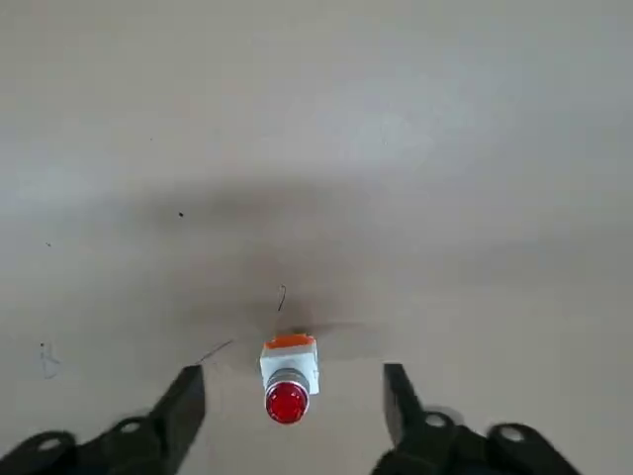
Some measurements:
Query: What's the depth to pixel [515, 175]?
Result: 27.9 cm
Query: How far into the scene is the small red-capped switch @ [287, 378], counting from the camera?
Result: 23.5 cm
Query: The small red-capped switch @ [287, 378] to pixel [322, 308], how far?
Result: 7.4 cm
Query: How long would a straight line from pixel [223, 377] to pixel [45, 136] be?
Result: 22.3 cm
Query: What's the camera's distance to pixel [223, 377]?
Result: 30.8 cm
